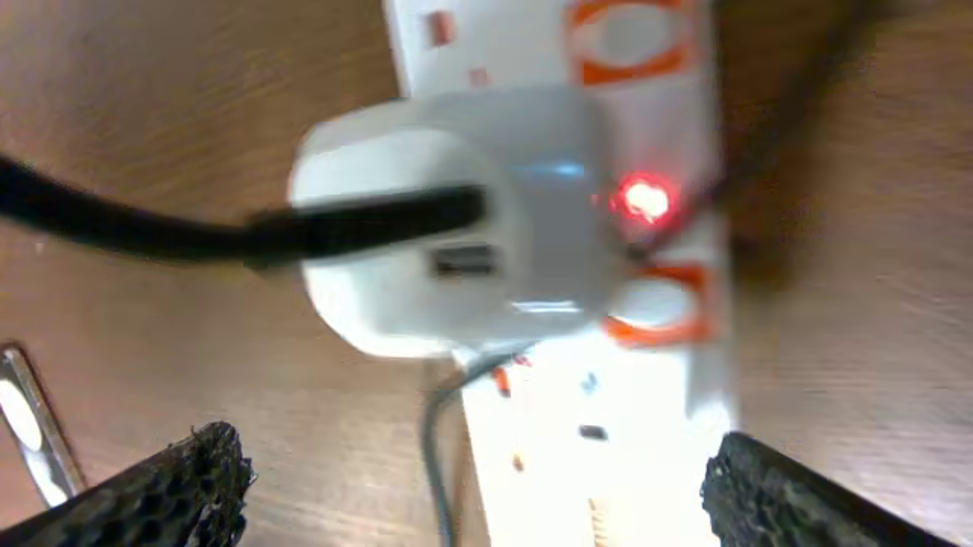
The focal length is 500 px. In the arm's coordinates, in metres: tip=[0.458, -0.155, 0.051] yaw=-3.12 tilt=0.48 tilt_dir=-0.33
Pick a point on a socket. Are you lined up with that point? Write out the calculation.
Socket: at (595, 433)
Where the gripper would land: (537, 384)
Offset right in the image ≈ 0.015 m
Offset up in the image ≈ -0.008 m
Image right, in the arm's axes = (cos(yaw), sin(yaw)) = (cos(-3.12), sin(-3.12)) = (-1.000, -0.022)
Image up, in the arm's axes = (-sin(yaw), cos(yaw)) = (0.022, -1.000)
Move = offset right × image right + offset up × image up = 0.015 × (-1.000, -0.022) + (-0.008) × (0.022, -1.000) = (-0.015, 0.008) m
New position = tip + move = (0.458, -0.155) + (-0.015, 0.008) = (0.443, -0.147) m
Distance to move = √((-0.015)² + 0.008²) = 0.017 m
Lined up (within 0.02 m)? 0.017 < 0.02, so yes
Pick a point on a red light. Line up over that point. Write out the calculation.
Red light: at (646, 198)
Where the gripper would land: (537, 384)
Offset right in the image ≈ 0.022 m
Offset up in the image ≈ 0.048 m
Image right, in the arm's axes = (cos(yaw), sin(yaw)) = (cos(-3.12), sin(-3.12)) = (-1.000, -0.022)
Image up, in the arm's axes = (-sin(yaw), cos(yaw)) = (0.022, -1.000)
Move = offset right × image right + offset up × image up = 0.022 × (-1.000, -0.022) + 0.048 × (0.022, -1.000) = (-0.021, -0.048) m
New position = tip + move = (0.458, -0.155) + (-0.021, -0.048) = (0.437, -0.203) m
Distance to move = √((-0.021)² + (-0.048)²) = 0.052 m
Already lined up (within 0.02 m)? 0.052 ≥ 0.02, so no
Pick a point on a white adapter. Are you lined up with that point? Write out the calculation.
White adapter: at (432, 301)
Where the gripper would land: (537, 384)
Offset right in the image ≈ -0.008 m
Offset up in the image ≈ 0.031 m
Image right, in the arm's axes = (cos(yaw), sin(yaw)) = (cos(-3.12), sin(-3.12)) = (-1.000, -0.022)
Image up, in the arm's axes = (-sin(yaw), cos(yaw)) = (0.022, -1.000)
Move = offset right × image right + offset up × image up = -0.008 × (-1.000, -0.022) + 0.031 × (0.022, -1.000) = (0.009, -0.031) m
New position = tip + move = (0.458, -0.155) + (0.009, -0.031) = (0.467, -0.186) m
Distance to move = √(0.009² + (-0.031)²) = 0.032 m
Lined up (within 0.02 m)? 0.032 ≥ 0.02, so no
